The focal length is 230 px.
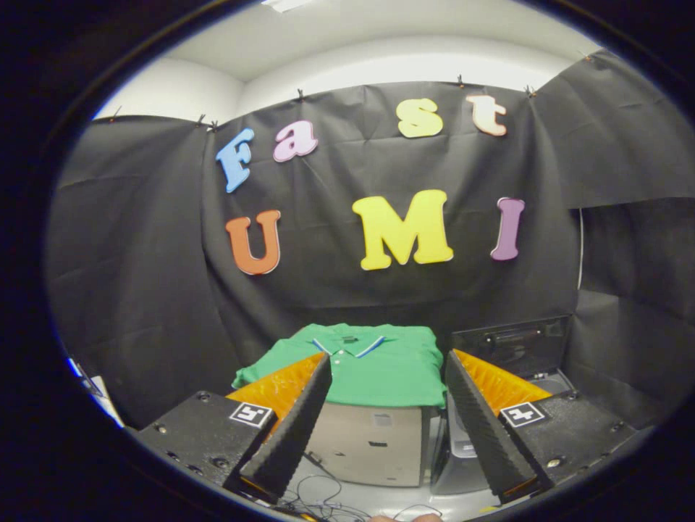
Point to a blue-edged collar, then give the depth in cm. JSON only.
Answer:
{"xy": [372, 346], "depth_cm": 47.8}

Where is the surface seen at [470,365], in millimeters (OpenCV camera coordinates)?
(69, 71, 109)

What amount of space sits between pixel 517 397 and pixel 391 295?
84.2cm

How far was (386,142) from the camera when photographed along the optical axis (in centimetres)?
76.5

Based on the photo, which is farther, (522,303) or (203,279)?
(203,279)

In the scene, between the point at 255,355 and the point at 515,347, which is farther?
the point at 255,355

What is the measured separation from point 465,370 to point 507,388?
31 millimetres

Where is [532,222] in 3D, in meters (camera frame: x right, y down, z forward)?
(0.737, -0.187, 0.716)

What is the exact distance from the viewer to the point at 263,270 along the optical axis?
995mm

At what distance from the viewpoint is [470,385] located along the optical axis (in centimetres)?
8.7

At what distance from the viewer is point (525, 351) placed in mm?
438

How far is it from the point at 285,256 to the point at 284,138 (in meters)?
0.573

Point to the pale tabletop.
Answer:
(372,500)

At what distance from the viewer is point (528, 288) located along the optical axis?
76.6 centimetres

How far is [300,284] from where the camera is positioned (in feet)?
3.159

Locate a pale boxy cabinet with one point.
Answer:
(372, 442)

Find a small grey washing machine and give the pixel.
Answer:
(462,464)

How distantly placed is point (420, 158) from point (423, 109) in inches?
10.35

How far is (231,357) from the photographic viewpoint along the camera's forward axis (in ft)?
3.411

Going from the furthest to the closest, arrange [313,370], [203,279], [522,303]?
[203,279]
[522,303]
[313,370]

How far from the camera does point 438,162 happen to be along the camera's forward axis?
0.750 m
